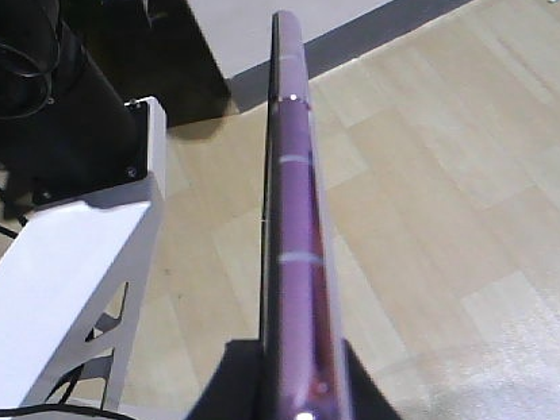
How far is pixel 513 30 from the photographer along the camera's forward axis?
1.518 m

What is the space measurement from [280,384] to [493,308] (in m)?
1.252

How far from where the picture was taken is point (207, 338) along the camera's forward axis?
4.427ft

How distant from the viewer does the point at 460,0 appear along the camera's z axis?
1581 mm

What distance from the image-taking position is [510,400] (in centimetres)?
114.9

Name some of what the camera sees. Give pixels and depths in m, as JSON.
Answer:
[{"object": "phone", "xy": [296, 231], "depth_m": 0.109}]

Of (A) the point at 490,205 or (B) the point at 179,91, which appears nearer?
(A) the point at 490,205

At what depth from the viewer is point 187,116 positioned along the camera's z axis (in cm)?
186.0

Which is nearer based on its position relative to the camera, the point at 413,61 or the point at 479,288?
the point at 479,288

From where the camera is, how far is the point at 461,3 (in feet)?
5.203

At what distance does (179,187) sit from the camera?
164.1cm

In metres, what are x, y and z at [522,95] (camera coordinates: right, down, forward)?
(0.516, -0.244, 1.420)

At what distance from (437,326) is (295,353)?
1.259 metres

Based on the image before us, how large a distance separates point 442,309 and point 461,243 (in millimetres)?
149

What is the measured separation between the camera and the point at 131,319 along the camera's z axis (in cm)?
59.1

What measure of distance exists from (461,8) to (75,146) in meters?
1.325

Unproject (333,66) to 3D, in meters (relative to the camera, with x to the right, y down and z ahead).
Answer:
(0.131, -0.346, 1.620)

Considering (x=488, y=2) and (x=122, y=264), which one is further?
(x=488, y=2)
